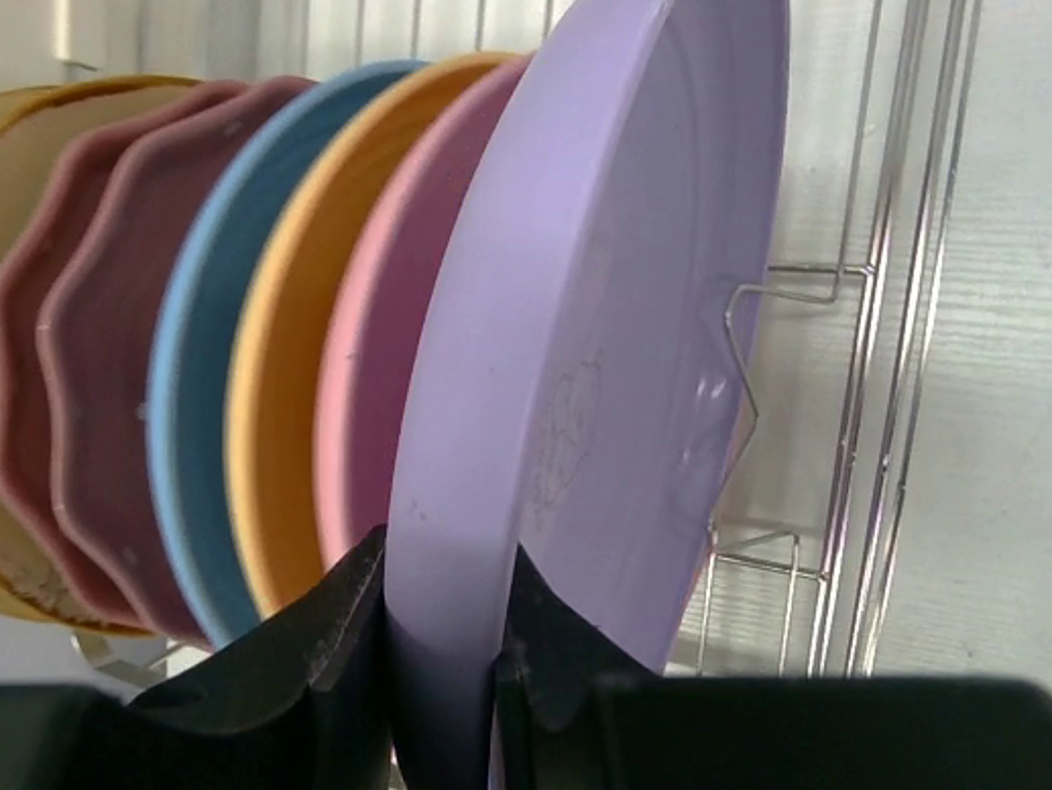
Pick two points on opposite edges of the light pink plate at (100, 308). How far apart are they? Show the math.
Real span ~ 12.8 cm
Opposite edges: (104, 570), (191, 116)
Apparent span = sqrt((191 - 104)**2 + (570 - 116)**2) = 462 px
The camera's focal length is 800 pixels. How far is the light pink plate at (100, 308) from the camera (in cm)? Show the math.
Depth = focal length * real span / apparent span = 800 * 12.8 / 462 = 22.2 cm
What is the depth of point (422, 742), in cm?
10.1
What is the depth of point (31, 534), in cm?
23.0
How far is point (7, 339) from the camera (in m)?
0.215
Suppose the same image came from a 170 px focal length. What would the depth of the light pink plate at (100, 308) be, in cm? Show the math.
Depth = focal length * real span / apparent span = 170 * 12.8 / 462 = 4.7 cm
